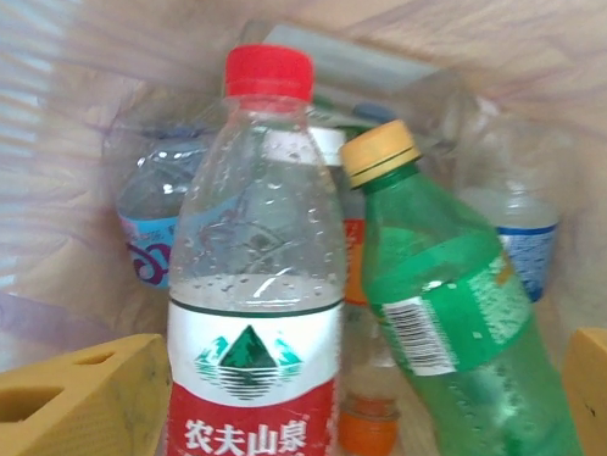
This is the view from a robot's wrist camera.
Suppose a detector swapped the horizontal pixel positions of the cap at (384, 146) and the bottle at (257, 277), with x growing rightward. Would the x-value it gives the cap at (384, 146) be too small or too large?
Too small.
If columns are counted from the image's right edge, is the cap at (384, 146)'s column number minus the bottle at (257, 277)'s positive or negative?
Negative.
